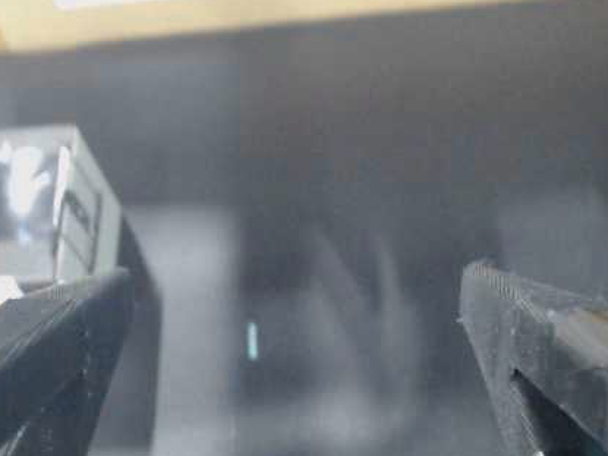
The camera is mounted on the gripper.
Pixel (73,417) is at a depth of 13.1 cm.
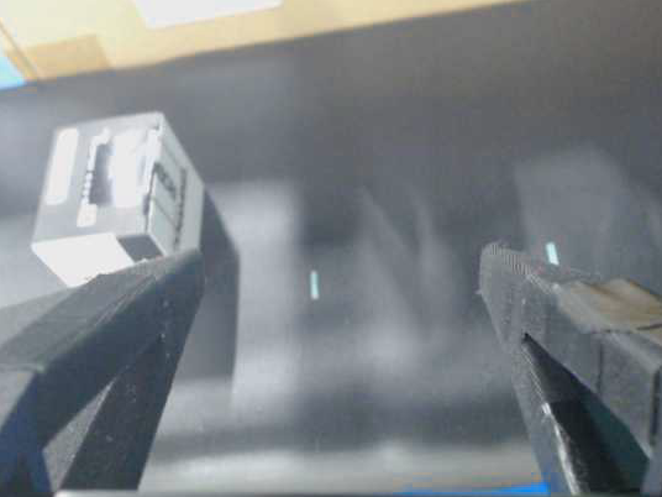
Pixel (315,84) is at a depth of 39.7 cm.
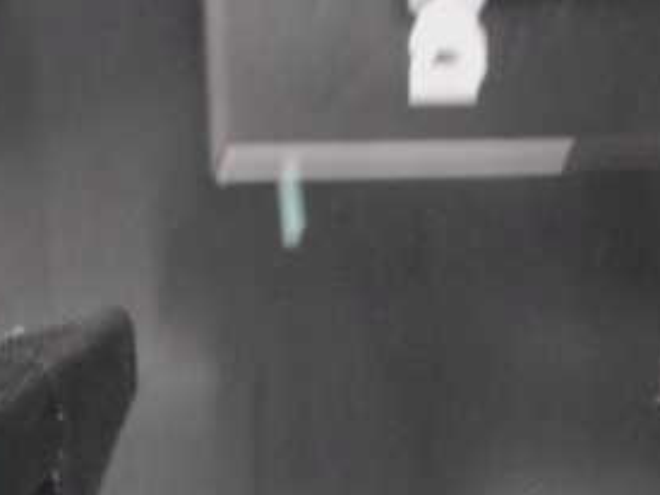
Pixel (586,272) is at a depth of 19.9 cm.
